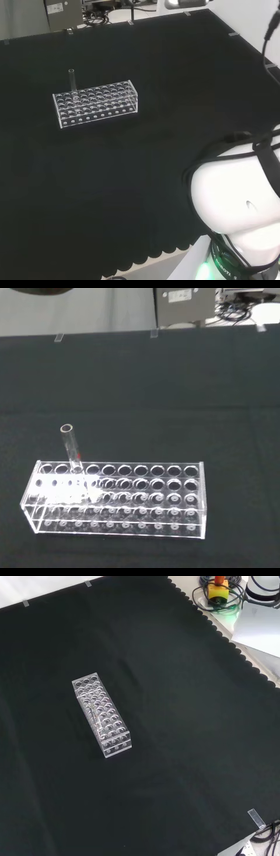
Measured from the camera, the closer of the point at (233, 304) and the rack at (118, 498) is the rack at (118, 498).
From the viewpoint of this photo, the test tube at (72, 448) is 19.3 inches away.
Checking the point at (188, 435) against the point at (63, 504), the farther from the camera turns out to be the point at (188, 435).
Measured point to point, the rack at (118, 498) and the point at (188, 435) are 8.2 inches apart.
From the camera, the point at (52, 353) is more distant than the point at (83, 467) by 15.1 inches.
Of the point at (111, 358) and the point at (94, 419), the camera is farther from the point at (111, 358).
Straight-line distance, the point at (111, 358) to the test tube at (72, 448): 17.2 inches.
